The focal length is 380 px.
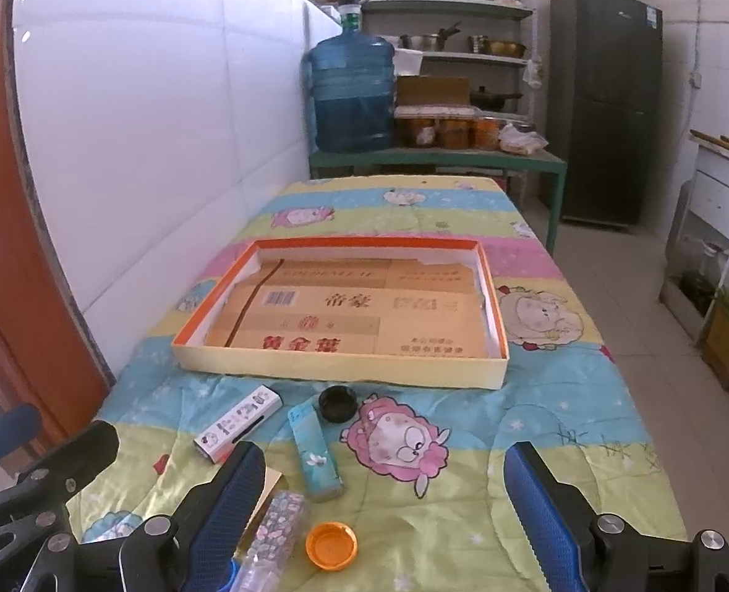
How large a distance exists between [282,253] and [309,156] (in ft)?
2.406

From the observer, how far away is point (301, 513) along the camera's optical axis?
7.96 inches

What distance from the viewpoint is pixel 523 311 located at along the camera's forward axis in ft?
1.275

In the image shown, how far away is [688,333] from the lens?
1083mm

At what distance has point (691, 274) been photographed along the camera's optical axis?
112.9cm

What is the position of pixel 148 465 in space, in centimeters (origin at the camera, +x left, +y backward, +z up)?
(17.4, -24.6, -12.7)

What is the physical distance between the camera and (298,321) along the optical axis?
1.265ft

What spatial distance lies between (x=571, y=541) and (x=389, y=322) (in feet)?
1.045

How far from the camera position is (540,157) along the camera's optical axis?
107.9 centimetres

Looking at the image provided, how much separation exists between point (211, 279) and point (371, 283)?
229 mm

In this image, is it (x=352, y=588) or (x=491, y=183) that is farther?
(x=491, y=183)

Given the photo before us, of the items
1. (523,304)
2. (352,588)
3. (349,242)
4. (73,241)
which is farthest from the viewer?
(349,242)

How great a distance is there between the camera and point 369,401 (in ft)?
0.966

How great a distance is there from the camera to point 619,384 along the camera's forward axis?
11.22 inches

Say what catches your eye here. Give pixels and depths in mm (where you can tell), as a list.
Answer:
- shallow cardboard tray (332,367): 305 mm
- black cap (338,403): 286 mm
- clear patterned box (269,545)
- white printed box (235,416): 277 mm
- teal box (315,446): 249 mm

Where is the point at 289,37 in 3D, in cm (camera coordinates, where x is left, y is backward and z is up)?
(21.4, -86.3, 72.1)

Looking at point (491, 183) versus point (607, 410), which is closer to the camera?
point (607, 410)

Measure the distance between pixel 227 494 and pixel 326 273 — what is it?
0.397 meters
